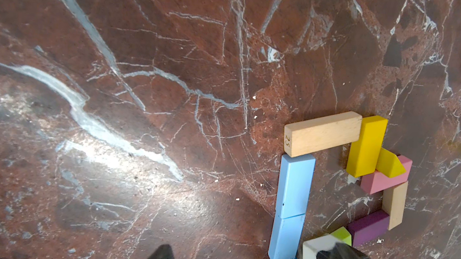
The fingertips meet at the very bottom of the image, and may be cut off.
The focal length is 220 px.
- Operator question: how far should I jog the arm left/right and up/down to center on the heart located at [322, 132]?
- Right: 6.3 cm and up: 0.0 cm
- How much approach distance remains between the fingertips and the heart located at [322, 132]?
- 11.2 cm
